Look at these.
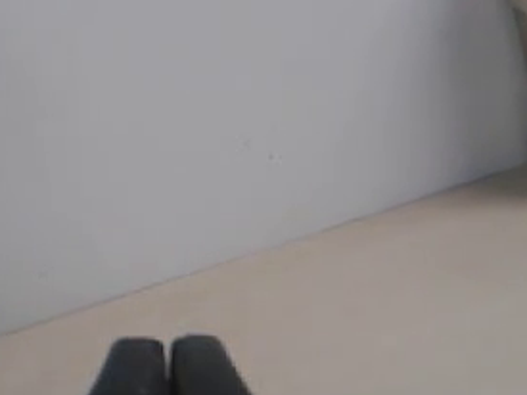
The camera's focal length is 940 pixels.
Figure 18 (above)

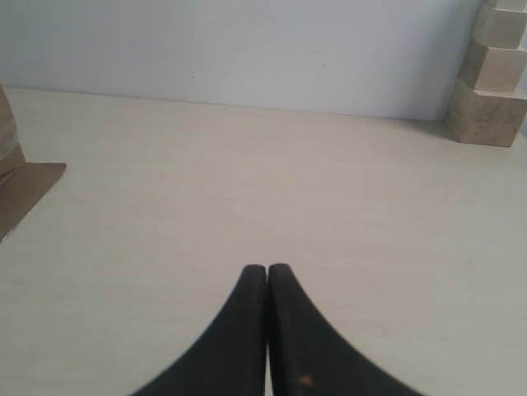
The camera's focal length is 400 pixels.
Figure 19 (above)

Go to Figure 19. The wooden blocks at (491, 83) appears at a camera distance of 59.5 centimeters.
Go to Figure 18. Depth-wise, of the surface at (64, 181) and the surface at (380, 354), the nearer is the surface at (380, 354).
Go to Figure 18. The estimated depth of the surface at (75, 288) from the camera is 79.4 centimeters.
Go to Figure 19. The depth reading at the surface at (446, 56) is 63.2 centimeters.
